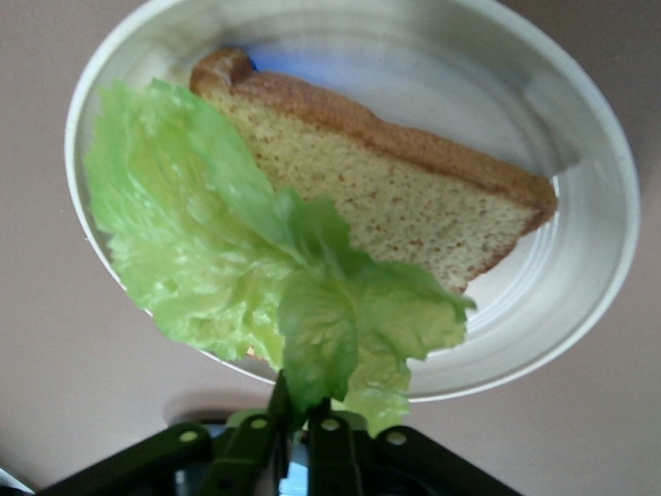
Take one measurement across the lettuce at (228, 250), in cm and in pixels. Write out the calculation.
Actual span ≈ 13.8 cm
Edges: (90, 147), (407, 385)
Span in the image = √((407 − 90)² + (385 − 147)²) = 396 px
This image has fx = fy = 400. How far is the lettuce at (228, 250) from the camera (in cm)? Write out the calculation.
Distance from the camera = focal length × actual span ÷ span in the image = 400 × 13.8 ÷ 396 = 13.9 cm
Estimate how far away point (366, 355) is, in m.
0.145
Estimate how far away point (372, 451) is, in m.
0.111
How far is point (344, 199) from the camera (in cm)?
12.9
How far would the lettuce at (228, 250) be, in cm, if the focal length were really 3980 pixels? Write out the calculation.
Distance from the camera = focal length × actual span ÷ span in the image = 3980 × 13.8 ÷ 396 = 138.7 cm
